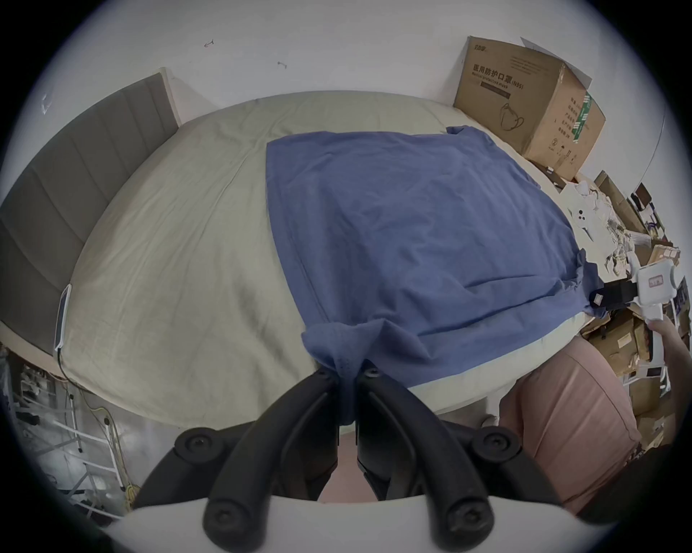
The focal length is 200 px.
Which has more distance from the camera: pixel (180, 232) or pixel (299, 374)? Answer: Pixel (180, 232) is further.
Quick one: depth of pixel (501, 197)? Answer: It's roughly 30.4 cm from the lens.
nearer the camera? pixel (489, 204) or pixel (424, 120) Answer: That's pixel (489, 204).
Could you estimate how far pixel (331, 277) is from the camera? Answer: 20.1 cm.
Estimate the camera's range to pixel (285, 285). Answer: It's roughly 19.6 cm from the lens.
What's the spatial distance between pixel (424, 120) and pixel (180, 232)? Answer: I get 70.6 cm.
